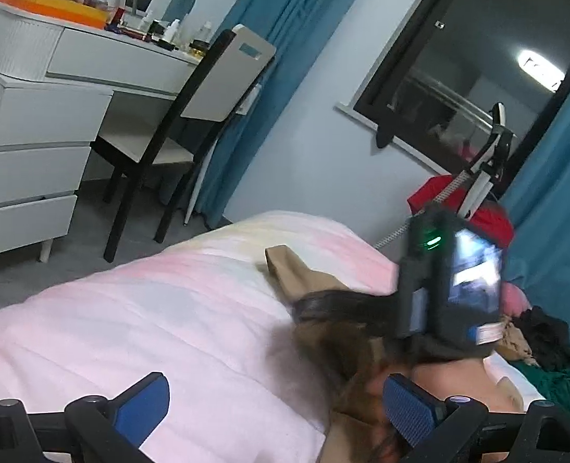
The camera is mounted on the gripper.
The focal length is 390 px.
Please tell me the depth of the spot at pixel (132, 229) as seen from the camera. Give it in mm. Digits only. 1596
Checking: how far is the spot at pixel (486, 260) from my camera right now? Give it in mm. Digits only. 240
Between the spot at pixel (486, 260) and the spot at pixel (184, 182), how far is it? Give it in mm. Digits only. 1453
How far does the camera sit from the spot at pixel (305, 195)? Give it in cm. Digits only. 186.2
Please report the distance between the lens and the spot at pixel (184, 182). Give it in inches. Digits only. 61.7
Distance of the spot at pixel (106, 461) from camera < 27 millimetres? no
